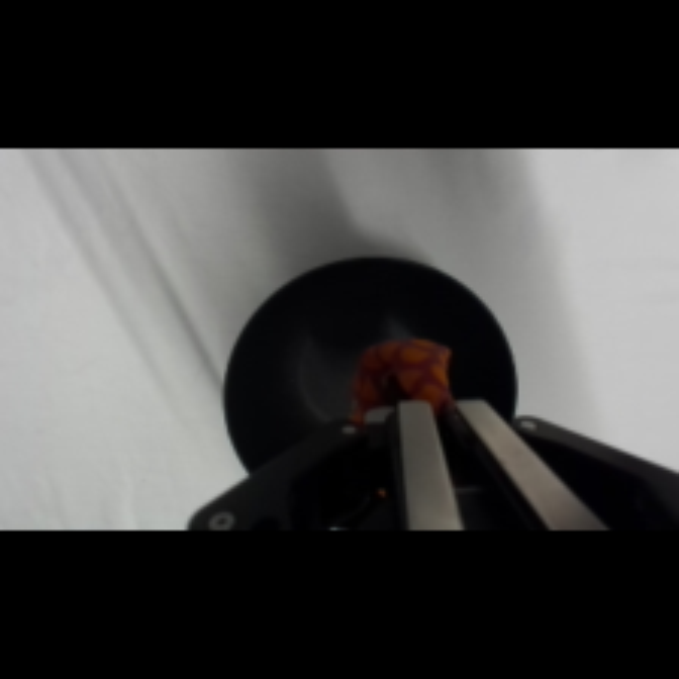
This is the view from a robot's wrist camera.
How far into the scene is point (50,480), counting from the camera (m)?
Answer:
0.284 metres.
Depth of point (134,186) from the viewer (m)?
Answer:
0.243 metres.
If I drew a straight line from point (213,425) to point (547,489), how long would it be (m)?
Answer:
0.251 metres.
